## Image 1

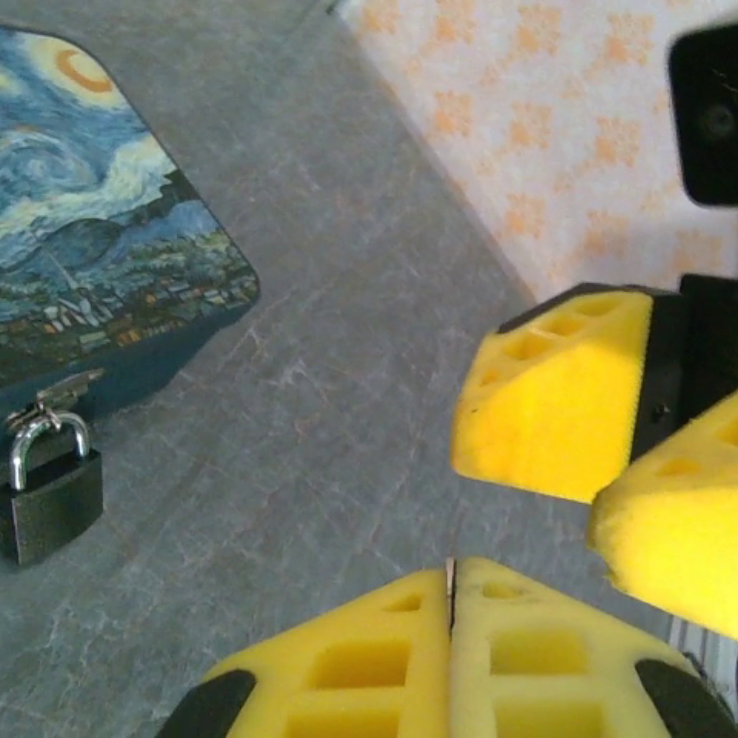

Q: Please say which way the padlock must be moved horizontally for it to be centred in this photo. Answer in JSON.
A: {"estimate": "right"}
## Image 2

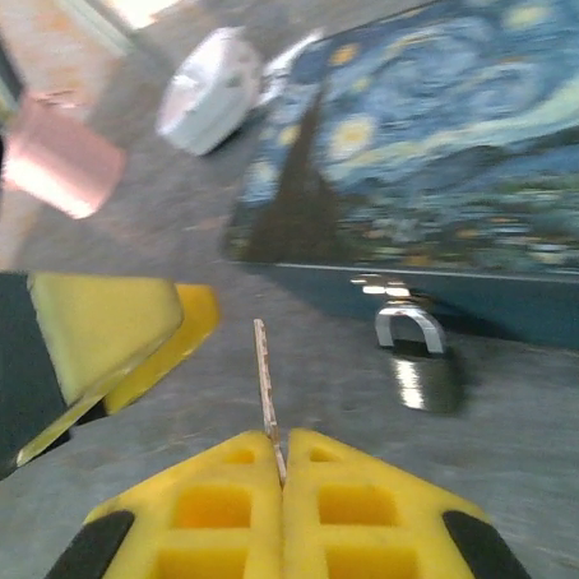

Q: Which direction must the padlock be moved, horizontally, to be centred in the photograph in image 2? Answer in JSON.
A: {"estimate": "left"}
